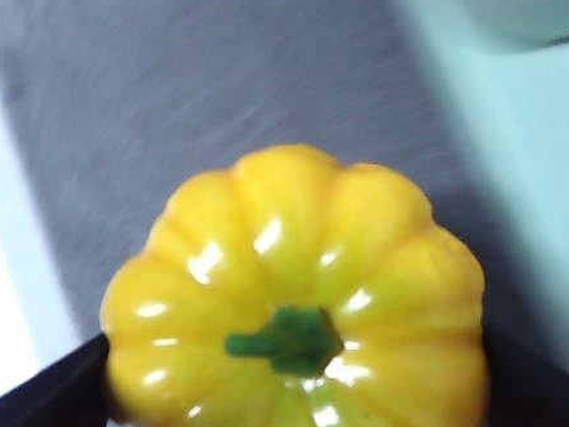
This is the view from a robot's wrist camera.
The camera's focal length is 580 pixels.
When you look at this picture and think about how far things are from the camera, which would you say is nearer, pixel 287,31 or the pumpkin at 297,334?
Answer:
The pumpkin at 297,334 sits closer.
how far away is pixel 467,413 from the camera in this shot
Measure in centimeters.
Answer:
9.5 cm, roughly.
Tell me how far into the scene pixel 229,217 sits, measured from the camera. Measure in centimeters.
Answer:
Around 10.3 cm.
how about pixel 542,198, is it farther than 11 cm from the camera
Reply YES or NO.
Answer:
YES
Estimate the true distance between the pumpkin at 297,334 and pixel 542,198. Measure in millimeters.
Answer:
Just about 83 mm.
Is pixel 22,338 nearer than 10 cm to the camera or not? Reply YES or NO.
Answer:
NO
